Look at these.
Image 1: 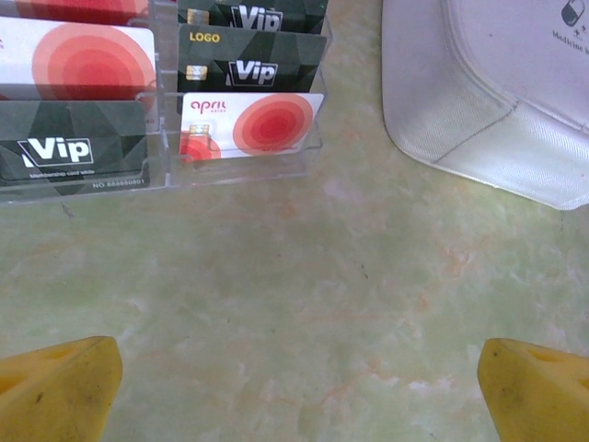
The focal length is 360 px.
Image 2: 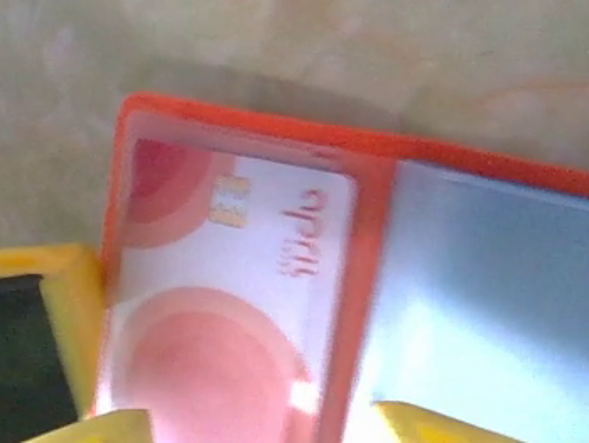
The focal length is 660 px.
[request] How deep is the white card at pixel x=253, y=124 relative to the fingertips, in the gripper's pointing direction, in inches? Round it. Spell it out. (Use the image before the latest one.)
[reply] Six inches.
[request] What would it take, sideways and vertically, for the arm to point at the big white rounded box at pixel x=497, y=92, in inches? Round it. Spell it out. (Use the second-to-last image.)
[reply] Right five inches, then up one inch.
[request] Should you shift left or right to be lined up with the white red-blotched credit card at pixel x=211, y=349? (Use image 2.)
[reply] Left.
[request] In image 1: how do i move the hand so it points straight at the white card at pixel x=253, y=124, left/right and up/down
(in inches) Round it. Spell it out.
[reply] Left one inch, then up one inch.
